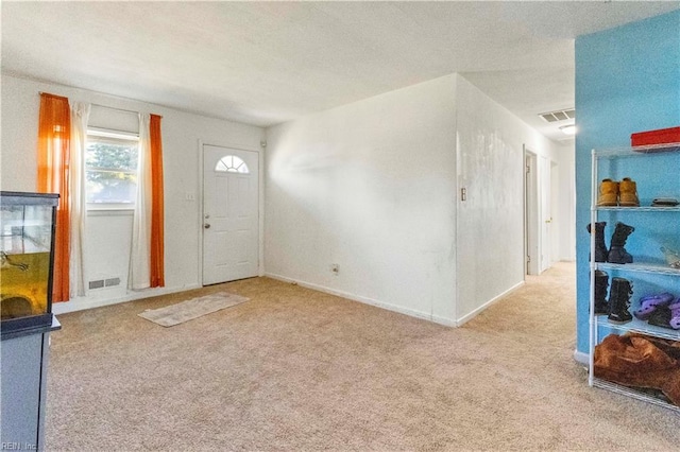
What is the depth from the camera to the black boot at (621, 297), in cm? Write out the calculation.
Opposite edges: (620, 277), (619, 323)
Actual span across the line of sight ~ 29.7 cm
Apparent span = sqrt((620 - 619)**2 + (323 - 277)**2) = 46 px
Focal length ~ 330 px
Depth = focal length * actual span / apparent span = 330 * 29.7 / 46 = 213.1 cm
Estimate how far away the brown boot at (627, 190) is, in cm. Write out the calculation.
Opposite edges: (628, 177), (628, 206)
Actual span across the line of sight ~ 18.8 cm
Apparent span = 206 - 177 = 29 px
Depth = focal length * actual span / apparent span = 330 * 18.8 / 29 = 213.9 cm
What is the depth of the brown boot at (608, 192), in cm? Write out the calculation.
Opposite edges: (608, 178), (608, 206)
Actual span across the line of sight ~ 18.2 cm
Apparent span = 206 - 178 = 28 px
Depth = focal length * actual span / apparent span = 330 * 18.2 / 28 = 214.5 cm
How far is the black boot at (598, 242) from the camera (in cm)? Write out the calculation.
Opposite edges: (596, 221), (598, 262)
Actual span across the line of sight ~ 26.8 cm
Apparent span = sqrt((598 - 596)**2 + (262 - 221)**2) = 41 px
Depth = focal length * actual span / apparent span = 330 * 26.8 / 41 = 215.7 cm
